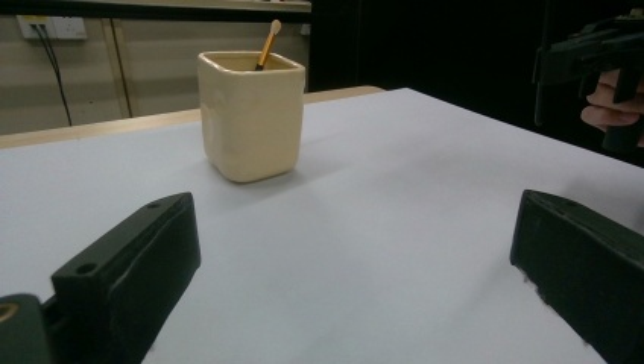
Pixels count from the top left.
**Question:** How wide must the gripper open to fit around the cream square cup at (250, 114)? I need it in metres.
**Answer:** 0.094 m

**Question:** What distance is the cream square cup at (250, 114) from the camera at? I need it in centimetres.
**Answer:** 27.9 cm

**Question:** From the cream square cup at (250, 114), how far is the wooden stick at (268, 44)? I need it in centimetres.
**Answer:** 9.9 cm

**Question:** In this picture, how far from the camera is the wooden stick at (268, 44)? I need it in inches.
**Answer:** 13.1 in

